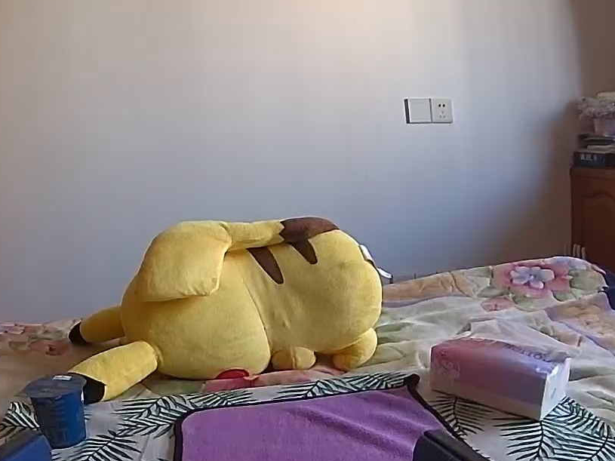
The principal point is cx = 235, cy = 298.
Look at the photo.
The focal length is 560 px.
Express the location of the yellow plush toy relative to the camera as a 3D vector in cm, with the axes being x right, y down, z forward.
(2.4, -0.2, 77.3)
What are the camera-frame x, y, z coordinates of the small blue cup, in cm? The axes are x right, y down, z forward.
(-18.3, 11.7, 55.3)
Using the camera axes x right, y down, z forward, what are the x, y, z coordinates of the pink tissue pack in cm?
(28.2, 7.6, 55.4)
